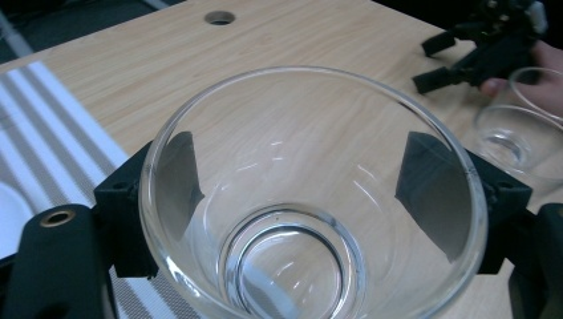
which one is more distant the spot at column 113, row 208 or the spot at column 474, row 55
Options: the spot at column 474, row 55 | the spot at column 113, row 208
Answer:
the spot at column 474, row 55
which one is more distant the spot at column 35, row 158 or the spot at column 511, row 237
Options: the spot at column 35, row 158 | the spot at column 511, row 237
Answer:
the spot at column 35, row 158
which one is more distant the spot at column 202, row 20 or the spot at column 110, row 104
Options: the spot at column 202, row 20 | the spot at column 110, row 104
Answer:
the spot at column 202, row 20
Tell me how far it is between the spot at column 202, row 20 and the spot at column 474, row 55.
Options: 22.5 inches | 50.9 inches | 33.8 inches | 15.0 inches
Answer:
15.0 inches
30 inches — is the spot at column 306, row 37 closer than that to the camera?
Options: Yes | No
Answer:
Yes
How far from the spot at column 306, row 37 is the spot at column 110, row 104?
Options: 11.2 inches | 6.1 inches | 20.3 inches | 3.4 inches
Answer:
11.2 inches
